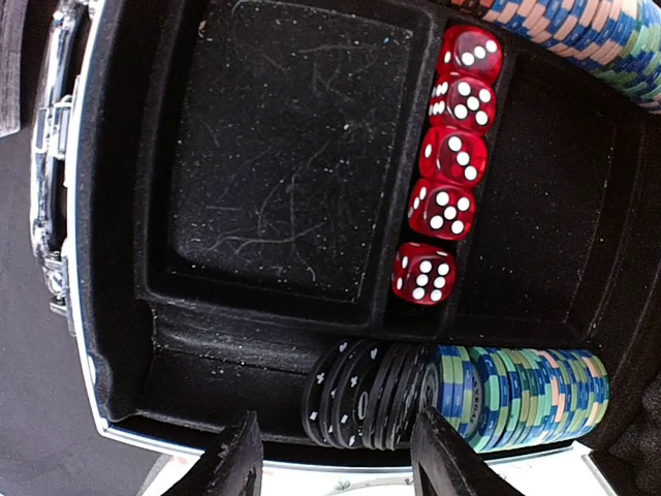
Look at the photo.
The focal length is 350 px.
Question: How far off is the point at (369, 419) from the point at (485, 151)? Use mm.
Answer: My estimate is 85 mm.

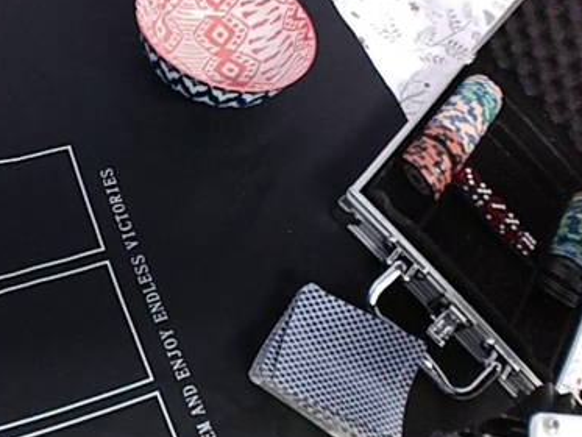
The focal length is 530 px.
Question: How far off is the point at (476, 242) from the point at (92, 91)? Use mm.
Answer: My estimate is 292 mm.

